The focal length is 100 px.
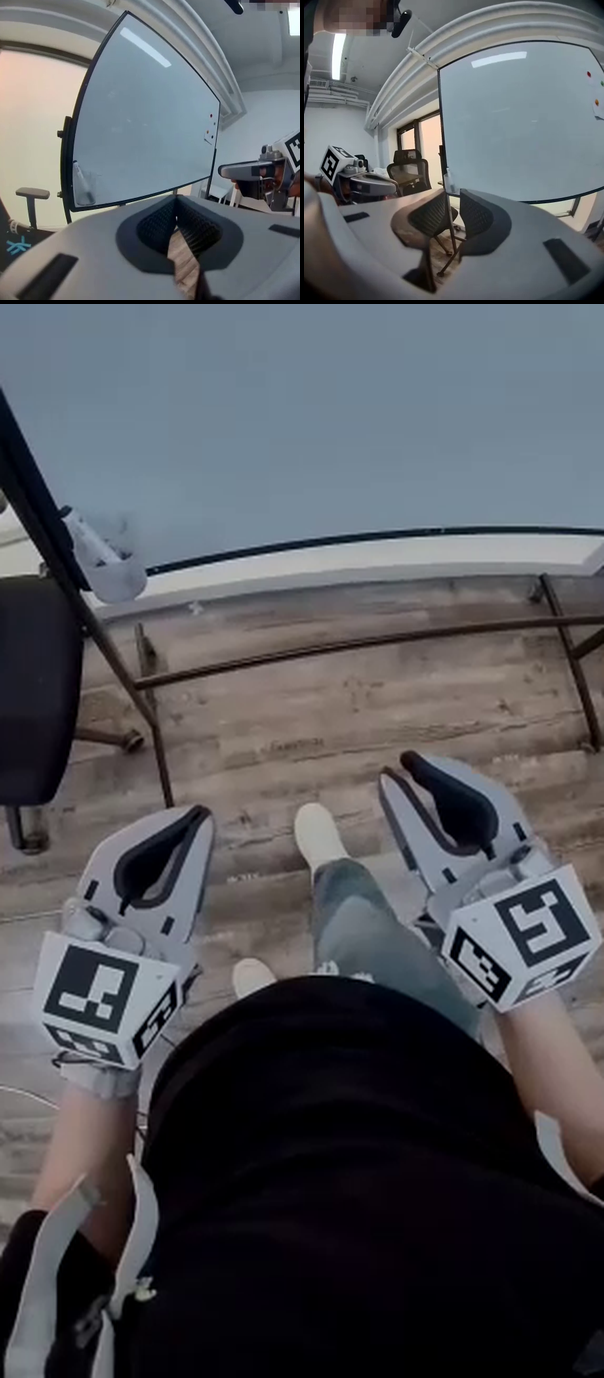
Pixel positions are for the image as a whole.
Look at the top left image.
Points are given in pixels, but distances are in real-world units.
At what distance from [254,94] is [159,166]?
2.535m

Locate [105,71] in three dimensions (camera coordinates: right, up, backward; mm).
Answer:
(-182, 287, -336)

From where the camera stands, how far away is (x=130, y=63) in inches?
14.88

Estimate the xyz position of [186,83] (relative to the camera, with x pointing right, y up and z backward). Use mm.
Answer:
(230, 453, -600)

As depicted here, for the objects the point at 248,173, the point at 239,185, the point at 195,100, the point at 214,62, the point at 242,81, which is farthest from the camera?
the point at 242,81

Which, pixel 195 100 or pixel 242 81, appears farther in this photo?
pixel 242 81

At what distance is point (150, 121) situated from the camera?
0.493m

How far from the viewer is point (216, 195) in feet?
4.451

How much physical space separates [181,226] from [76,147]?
0.381 meters

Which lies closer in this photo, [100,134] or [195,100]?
[100,134]

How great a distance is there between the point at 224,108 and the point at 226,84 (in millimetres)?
765

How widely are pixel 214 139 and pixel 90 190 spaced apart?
1.110 meters

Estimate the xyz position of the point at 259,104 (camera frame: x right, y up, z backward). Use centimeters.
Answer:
(213.4, 92.0, -126.5)

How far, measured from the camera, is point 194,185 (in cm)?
155.5

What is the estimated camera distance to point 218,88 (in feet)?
3.708

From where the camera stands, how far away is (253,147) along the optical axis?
1379 mm

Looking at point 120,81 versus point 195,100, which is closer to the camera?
point 120,81

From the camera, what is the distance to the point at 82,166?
0.354 m

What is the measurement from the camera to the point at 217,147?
195.0cm

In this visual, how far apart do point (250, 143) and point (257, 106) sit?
0.805 meters

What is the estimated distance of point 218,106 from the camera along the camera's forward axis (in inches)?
38.07

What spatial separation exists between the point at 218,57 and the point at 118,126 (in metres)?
1.113

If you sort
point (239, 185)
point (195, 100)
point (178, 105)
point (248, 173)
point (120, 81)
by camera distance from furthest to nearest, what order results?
point (195, 100)
point (178, 105)
point (120, 81)
point (239, 185)
point (248, 173)
